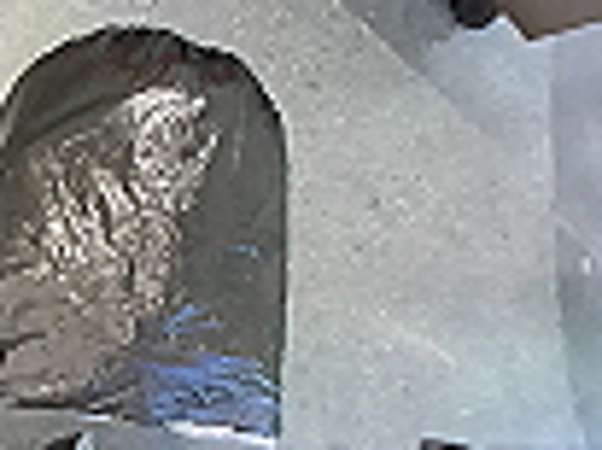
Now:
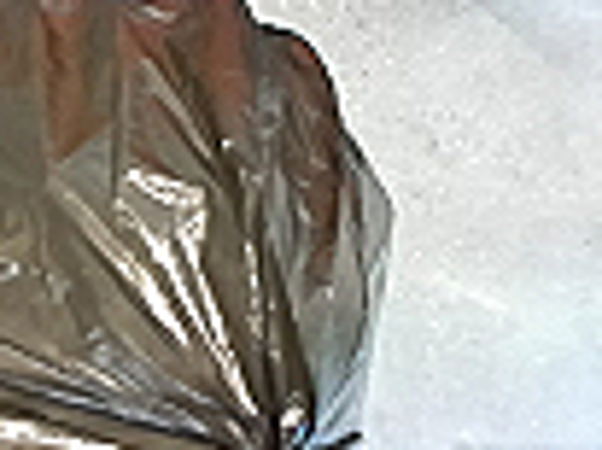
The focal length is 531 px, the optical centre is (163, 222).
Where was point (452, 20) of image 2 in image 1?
[398, 87]
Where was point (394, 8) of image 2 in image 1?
[346, 73]
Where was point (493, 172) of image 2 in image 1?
[430, 230]
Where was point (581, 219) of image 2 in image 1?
[509, 279]
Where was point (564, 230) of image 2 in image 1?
[492, 289]
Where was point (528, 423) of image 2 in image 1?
out of view
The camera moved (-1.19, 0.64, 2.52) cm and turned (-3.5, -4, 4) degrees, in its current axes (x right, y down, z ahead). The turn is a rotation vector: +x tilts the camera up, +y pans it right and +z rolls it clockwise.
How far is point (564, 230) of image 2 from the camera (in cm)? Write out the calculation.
Same point in image 1: (492, 289)
Lens distortion: small
With the camera's turn undone = (492, 289) rotated by (3.5, 4, -4) degrees = (547, 233)
Shift in x = 547 − 564 = -17 px
Pixels from centre = 547 − 163 = 384 px
Depth = (focal length × move right − pixels from centre × move ahead) ÷ shift = (531 × (-1.19) − 384 × 2.52) ÷ (-17) = (-631.89 − 967.68) ÷ (-17) = -1599.57 ÷ (-17) = 94.1 cm
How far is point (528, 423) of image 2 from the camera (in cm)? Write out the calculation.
Same point in image 1: out of view, so can't triangulate
Estimated depth ≈ 85.9 cm
